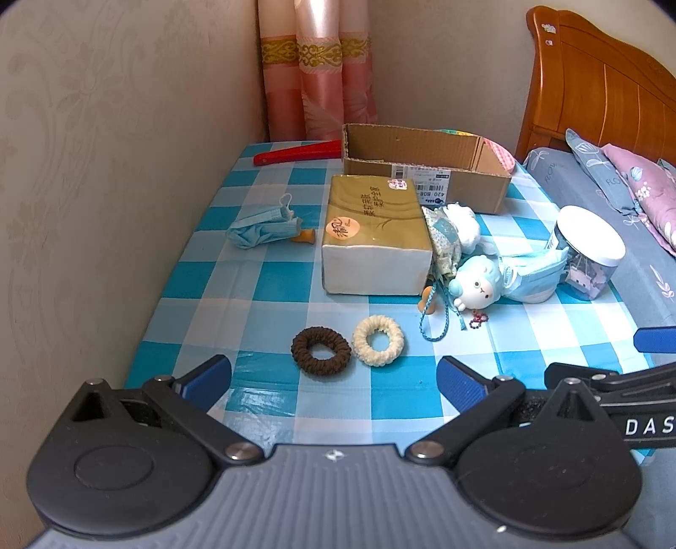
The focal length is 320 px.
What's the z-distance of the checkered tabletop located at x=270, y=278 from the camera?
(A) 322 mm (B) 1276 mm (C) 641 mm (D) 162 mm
(A)
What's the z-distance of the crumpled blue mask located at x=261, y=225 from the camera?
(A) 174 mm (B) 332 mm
(B)
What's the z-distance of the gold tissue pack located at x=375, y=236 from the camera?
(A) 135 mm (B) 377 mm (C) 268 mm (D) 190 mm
(C)
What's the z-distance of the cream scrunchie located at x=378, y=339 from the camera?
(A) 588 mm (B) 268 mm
(B)
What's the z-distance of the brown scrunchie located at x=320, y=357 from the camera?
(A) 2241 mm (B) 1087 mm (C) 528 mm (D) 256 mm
(D)
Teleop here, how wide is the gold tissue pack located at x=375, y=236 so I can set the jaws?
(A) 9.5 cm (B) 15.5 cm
(A)
